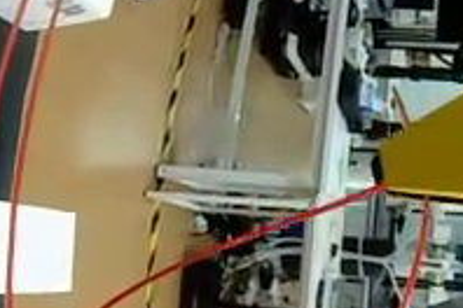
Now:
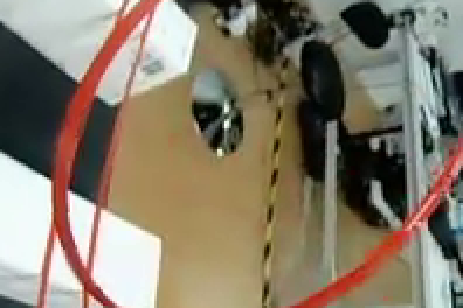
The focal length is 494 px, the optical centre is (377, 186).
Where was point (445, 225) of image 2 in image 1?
[354, 101]
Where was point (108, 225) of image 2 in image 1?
[23, 214]
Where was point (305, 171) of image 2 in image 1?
[223, 18]
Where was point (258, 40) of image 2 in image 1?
out of view
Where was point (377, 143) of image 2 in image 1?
out of view
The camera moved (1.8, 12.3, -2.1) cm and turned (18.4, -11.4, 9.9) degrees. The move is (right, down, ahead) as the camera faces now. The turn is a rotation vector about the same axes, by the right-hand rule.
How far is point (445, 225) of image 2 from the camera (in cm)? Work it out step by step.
In image 1: (354, 101)
Lens distortion: small
With the camera's turn undone = (354, 101) rotated by (-18.4, 11.4, -9.9) degrees = (453, 257)
Parallax in y = 257 - 225 = 32 px
Pixels from centre = 257 - 186 = 71 px
Depth = (focal length * move down - pixels from centre * move ahead) / parallax = (494 * 12.3 - 71 * (-2.1)) / 32 = (6076.2 - (-149.1)) / 32 = 6225.3 / 32 = 194.5 cm
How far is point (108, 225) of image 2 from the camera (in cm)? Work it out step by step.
In image 1: (23, 214)
Lens distortion: too large to triangulate
Depth: about 31.5 cm
